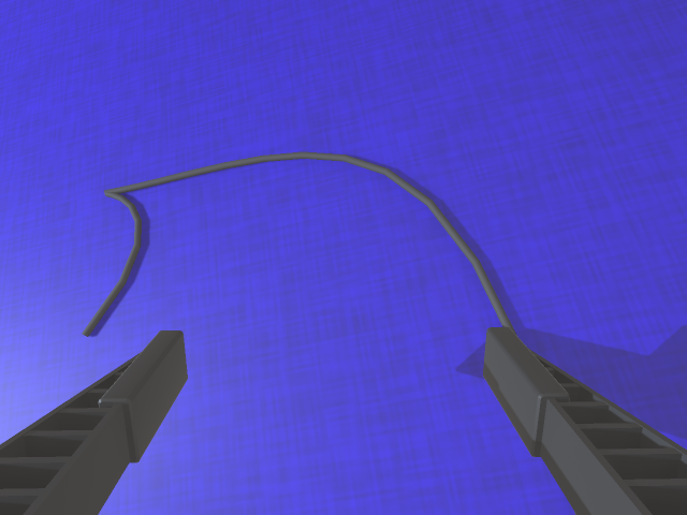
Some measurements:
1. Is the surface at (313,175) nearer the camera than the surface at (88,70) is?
yep
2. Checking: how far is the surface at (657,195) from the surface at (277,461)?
Taking depth into account, the surface at (657,195) and the surface at (277,461) are 7.1 in apart.
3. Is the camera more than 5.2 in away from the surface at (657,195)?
yep
